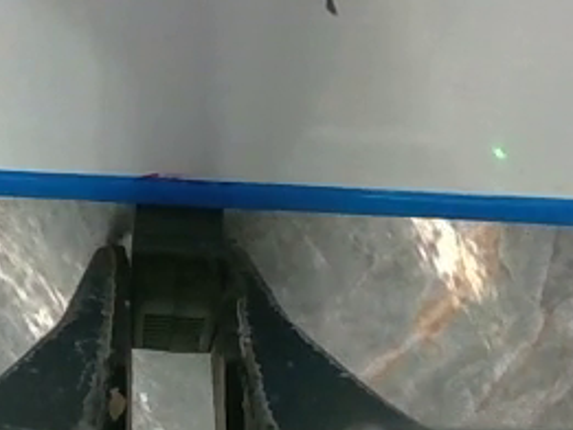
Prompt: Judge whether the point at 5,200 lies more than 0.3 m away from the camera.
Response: No.

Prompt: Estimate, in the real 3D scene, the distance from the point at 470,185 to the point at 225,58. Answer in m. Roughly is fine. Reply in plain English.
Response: Just about 0.05 m.

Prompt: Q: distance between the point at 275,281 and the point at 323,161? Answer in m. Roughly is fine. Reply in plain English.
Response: It comes to 0.02 m.

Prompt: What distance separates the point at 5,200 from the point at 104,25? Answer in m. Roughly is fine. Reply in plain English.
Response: roughly 0.04 m

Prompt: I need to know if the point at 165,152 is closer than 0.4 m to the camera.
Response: Yes.

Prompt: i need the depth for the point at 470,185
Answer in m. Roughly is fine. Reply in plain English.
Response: Close to 0.15 m.

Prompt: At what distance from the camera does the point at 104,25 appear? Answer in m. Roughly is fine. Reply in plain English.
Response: Looks like 0.14 m.

